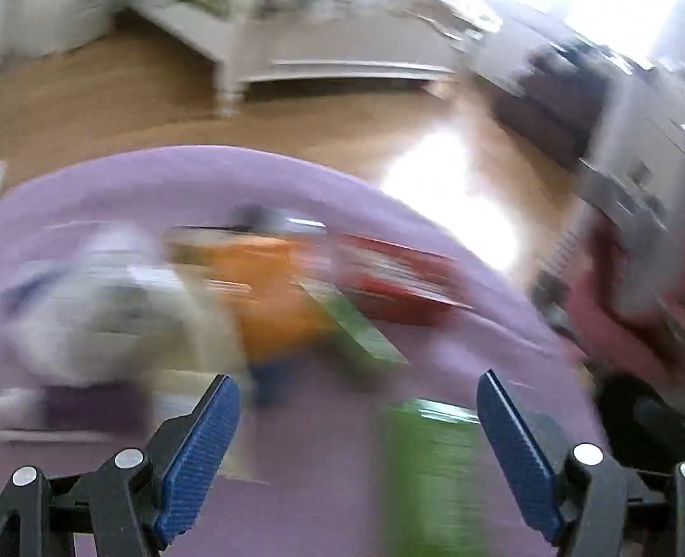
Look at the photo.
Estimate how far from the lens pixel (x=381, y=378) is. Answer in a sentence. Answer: The range from the camera to pixel (x=381, y=378) is 247 mm.
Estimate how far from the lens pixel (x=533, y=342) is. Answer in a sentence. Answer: The range from the camera to pixel (x=533, y=342) is 303 mm.
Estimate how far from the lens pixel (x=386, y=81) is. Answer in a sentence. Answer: The range from the camera to pixel (x=386, y=81) is 2398 mm.
